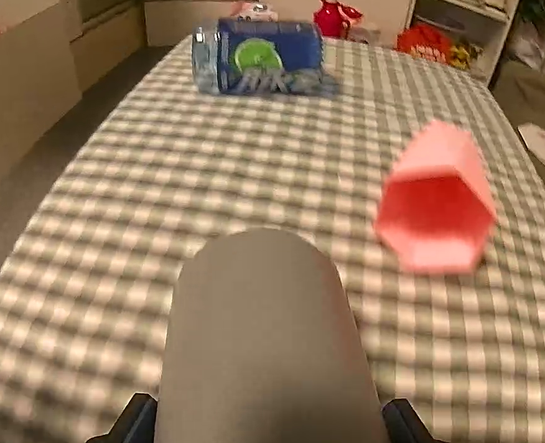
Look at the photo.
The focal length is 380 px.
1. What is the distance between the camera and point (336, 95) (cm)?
Looks like 35 centimeters.
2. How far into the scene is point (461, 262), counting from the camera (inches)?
It's roughly 8 inches from the lens.
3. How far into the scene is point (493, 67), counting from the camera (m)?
Somewhere near 1.68 meters.
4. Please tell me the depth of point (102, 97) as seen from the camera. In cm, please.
About 140 centimeters from the camera.
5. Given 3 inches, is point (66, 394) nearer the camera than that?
No.
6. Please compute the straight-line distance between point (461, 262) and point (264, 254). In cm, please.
Looks like 13 centimeters.
